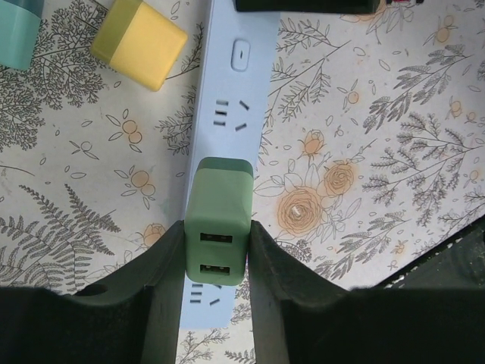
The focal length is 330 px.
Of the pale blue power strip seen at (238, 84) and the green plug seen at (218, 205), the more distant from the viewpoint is the pale blue power strip.
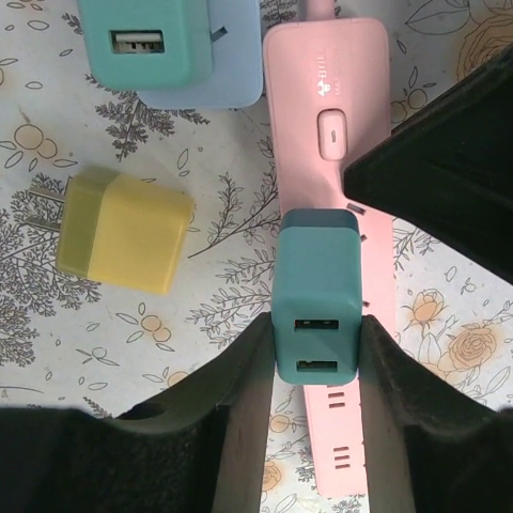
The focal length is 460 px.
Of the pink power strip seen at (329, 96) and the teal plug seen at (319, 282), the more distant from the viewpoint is the pink power strip.
